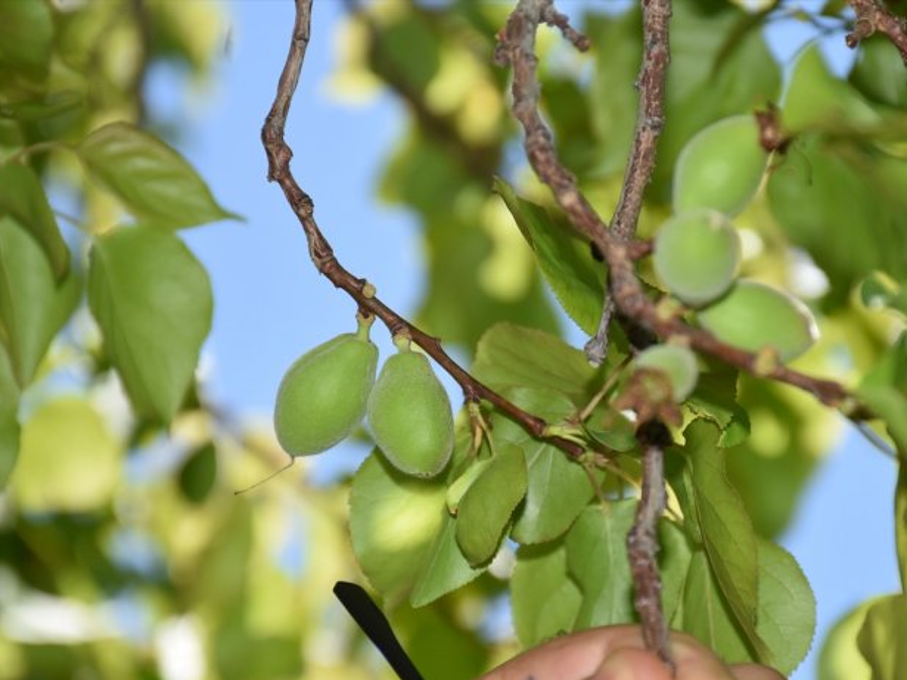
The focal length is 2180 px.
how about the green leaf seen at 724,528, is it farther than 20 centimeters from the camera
yep
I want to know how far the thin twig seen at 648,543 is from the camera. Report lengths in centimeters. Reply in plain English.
Measured from the camera, the thin twig seen at 648,543 is 41.7 centimeters away.
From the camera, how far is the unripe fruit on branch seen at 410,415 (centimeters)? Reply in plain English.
The distance from the camera to the unripe fruit on branch seen at 410,415 is 47.3 centimeters.
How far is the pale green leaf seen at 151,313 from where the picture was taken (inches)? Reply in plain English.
The pale green leaf seen at 151,313 sits 22.3 inches from the camera.
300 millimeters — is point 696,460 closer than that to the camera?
nope
